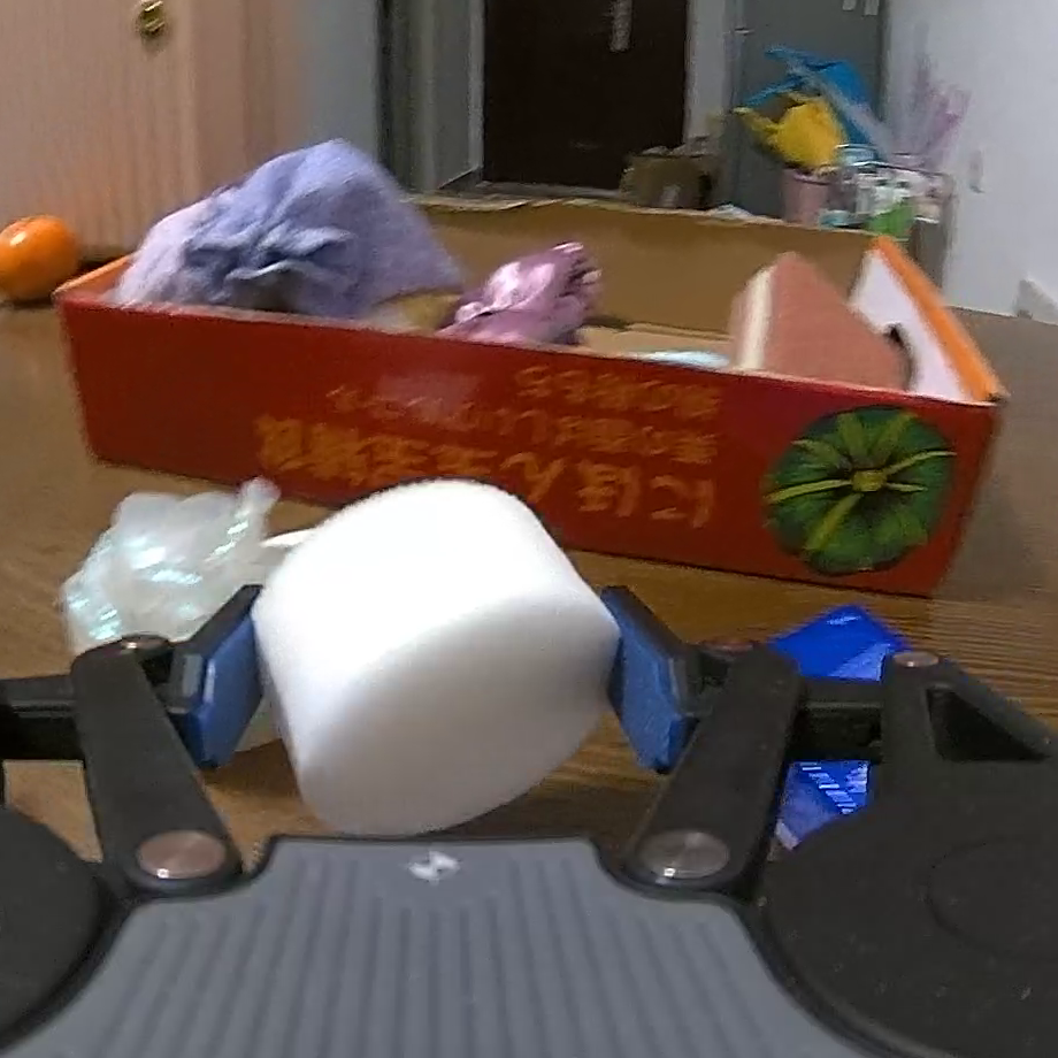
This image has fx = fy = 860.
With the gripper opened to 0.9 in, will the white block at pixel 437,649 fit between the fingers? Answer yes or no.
no

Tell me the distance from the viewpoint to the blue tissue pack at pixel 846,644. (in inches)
7.4

